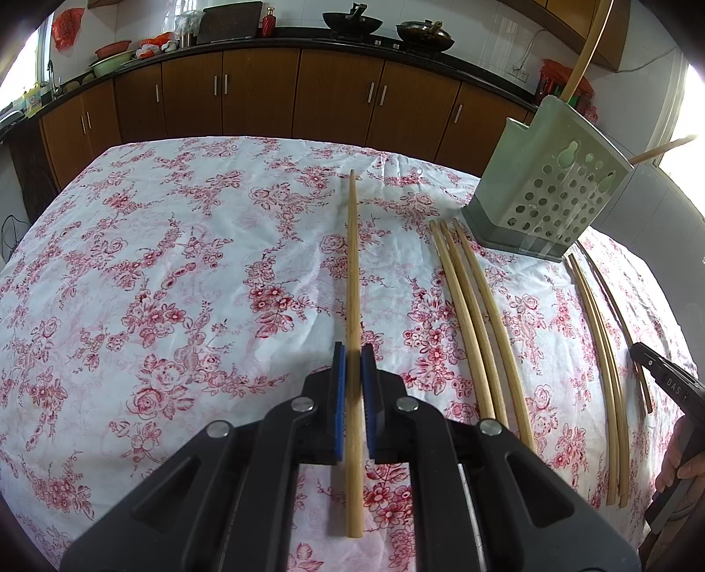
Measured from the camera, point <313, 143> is 28.0 cm away.
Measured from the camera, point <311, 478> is 9.1 cm away.
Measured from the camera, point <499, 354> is 14.6 cm away.
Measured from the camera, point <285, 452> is 5.4 cm away.
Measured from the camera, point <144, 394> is 9.4 cm away.
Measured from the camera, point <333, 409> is 7.3 cm away.
